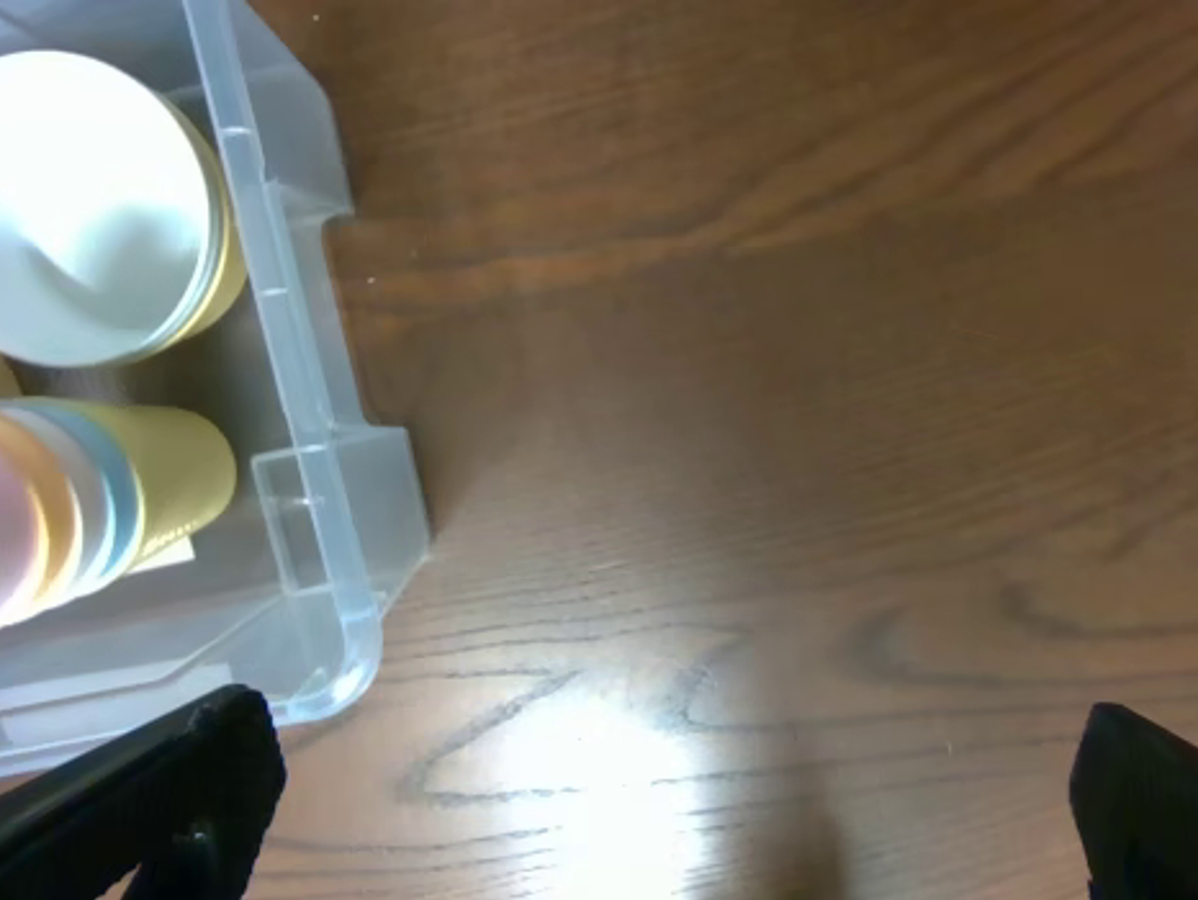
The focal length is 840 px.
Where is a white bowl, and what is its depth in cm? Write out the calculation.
Pixel: (57, 196)
Opposite edges: (13, 353), (108, 65)
Span in the image = √((108 − 13)² + (353 − 65)²) = 303 px
Physical span ≈ 11.6 cm
Distance = focal length × physical span / span in the image = 840 × 11.6 / 303 = 32.2 cm
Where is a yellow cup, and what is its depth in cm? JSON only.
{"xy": [176, 448], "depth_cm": 34.5}
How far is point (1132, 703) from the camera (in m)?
0.406
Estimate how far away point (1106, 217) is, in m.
0.380
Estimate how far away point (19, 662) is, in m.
0.418
